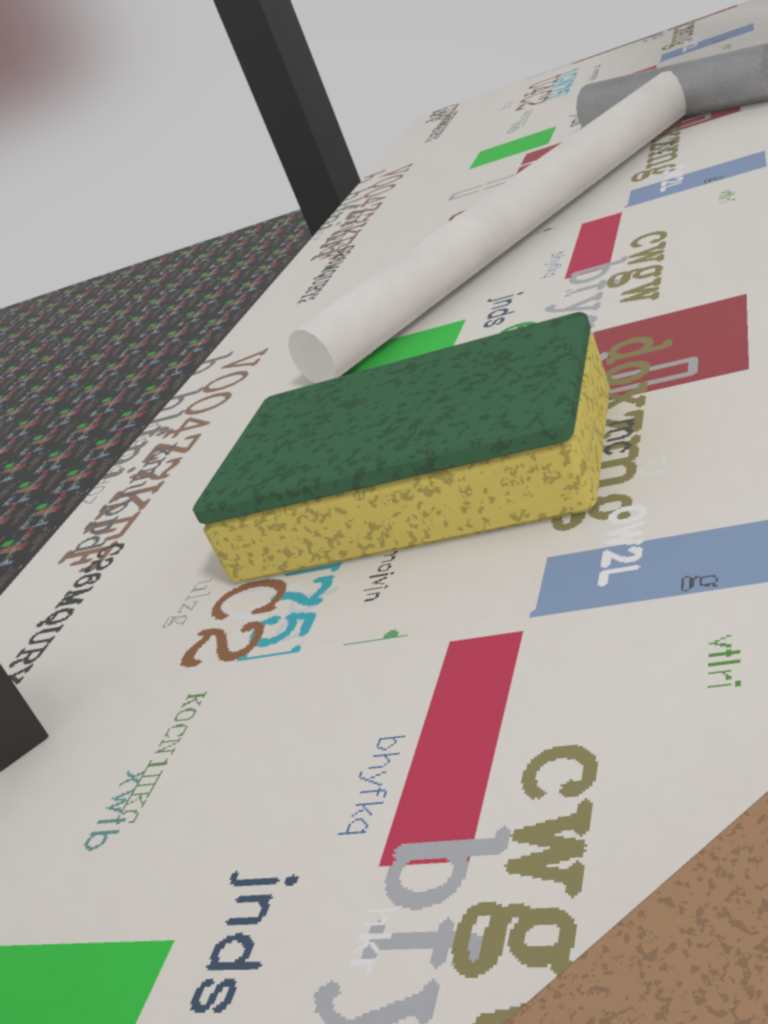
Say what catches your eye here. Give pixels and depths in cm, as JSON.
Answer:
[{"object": "sponge", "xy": [414, 453], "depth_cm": 29.0}]

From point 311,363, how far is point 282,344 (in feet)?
0.256

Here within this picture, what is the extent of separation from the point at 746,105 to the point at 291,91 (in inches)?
33.24

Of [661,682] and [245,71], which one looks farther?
[245,71]

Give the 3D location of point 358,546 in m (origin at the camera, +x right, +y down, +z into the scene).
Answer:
(-0.007, 0.010, 0.308)

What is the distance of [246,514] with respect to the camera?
1.020 ft

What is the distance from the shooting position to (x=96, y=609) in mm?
348

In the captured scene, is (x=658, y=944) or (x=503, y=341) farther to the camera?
(x=503, y=341)

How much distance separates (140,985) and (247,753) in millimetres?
60

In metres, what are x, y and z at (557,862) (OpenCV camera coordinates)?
(0.030, 0.061, 0.194)

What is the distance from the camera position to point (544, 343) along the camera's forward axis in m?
0.321

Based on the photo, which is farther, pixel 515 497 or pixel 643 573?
pixel 515 497

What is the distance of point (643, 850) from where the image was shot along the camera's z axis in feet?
0.620

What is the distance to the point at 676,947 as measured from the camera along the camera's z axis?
0.386 ft

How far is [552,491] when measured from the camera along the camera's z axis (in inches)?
11.22

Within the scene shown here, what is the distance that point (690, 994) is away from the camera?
4.43 inches

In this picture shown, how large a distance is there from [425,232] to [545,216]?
9.3 centimetres

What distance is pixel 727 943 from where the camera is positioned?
0.116m
